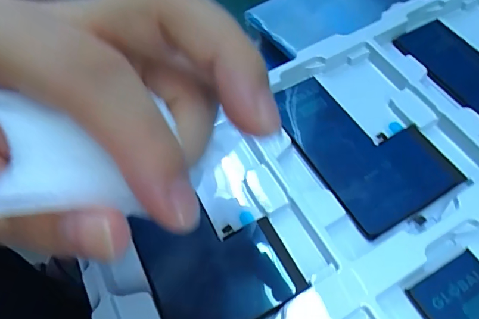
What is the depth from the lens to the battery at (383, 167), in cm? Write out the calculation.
Opposite edges: (309, 78), (414, 214)
Actual size parallel to the image plane ≈ 9.9 cm
Apparent size = √((414 - 309)² + (214 - 78)²) = 172 px
Focal length ≈ 380 px
Depth = focal length × actual size / apparent size = 380 × 9.9 / 172 = 21.9 cm
